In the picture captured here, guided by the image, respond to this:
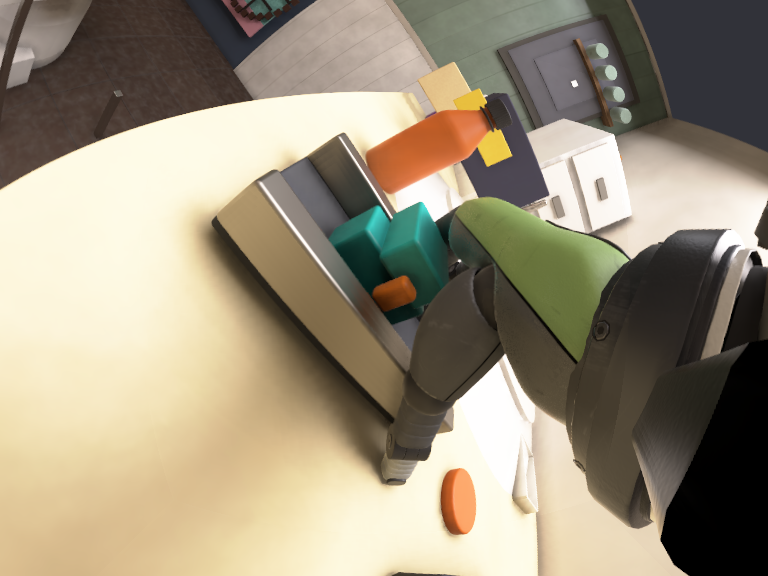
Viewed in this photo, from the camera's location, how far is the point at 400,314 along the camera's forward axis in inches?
5.82

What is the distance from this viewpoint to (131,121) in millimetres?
858

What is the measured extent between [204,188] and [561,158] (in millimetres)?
1055

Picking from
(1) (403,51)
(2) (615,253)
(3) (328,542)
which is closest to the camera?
(2) (615,253)

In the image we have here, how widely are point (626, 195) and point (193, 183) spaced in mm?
1243

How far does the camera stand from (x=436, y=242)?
0.465ft

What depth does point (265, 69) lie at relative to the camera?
156.6 centimetres

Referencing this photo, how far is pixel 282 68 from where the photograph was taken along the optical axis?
1.558 meters

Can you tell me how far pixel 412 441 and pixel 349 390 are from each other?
4.0 centimetres

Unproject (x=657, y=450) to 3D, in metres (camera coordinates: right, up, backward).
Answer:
(0.022, -0.013, -0.016)

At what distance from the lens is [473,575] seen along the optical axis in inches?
6.60

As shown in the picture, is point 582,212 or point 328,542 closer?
point 328,542

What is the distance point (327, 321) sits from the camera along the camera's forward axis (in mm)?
109

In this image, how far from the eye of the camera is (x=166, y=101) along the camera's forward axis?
1043 millimetres

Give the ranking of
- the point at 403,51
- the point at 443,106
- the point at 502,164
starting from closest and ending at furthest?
the point at 502,164 → the point at 443,106 → the point at 403,51

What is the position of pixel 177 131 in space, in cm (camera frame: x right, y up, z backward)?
(-8.4, 6.4, -9.7)

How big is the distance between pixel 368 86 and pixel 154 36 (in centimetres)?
133.8

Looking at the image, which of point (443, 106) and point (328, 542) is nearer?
point (328, 542)

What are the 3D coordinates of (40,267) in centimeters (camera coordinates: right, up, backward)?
(-8.6, 0.5, -4.4)

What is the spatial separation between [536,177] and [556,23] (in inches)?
63.50

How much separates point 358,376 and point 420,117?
1.124 metres

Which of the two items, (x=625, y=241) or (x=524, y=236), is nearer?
(x=524, y=236)

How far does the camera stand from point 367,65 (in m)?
1.512
